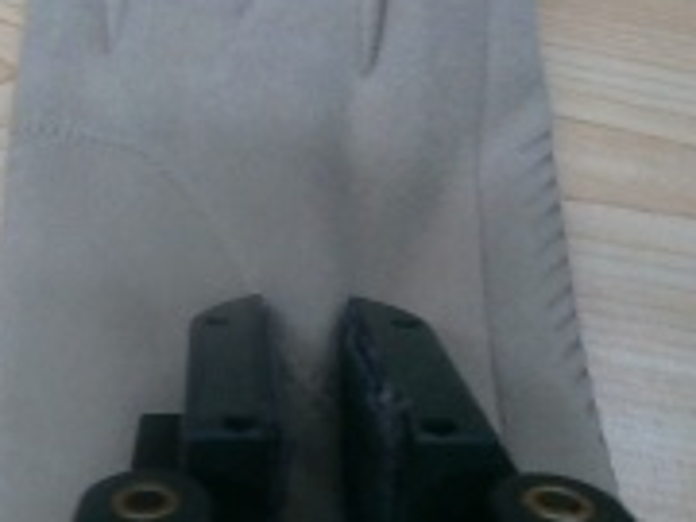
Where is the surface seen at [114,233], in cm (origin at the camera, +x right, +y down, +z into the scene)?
(-3.1, -0.4, 10.8)

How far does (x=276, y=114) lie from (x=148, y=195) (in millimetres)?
22

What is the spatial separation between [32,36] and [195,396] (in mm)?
87

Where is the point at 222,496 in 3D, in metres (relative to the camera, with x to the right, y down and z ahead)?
(-0.011, 0.021, 0.074)

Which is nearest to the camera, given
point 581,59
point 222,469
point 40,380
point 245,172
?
point 222,469

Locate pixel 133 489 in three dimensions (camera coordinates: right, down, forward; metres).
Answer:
(-0.019, 0.020, 0.070)

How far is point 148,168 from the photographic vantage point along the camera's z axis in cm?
11.6

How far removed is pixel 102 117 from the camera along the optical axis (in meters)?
0.119

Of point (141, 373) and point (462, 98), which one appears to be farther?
point (462, 98)

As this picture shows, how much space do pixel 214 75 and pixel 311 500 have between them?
2.61 inches

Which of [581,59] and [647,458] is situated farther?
[581,59]

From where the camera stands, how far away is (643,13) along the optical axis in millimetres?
163

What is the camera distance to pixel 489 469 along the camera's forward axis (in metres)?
0.077

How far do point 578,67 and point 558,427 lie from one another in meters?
0.075

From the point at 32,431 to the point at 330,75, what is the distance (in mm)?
68

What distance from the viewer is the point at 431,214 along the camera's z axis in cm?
11.9

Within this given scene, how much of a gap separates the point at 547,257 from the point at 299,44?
1.93 inches

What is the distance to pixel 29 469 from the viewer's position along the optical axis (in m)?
0.090

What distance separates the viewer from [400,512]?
7.6 cm

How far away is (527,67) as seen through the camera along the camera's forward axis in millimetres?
141

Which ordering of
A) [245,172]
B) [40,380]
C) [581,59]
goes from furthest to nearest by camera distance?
[581,59] → [245,172] → [40,380]

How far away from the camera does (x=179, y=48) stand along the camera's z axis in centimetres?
12.9
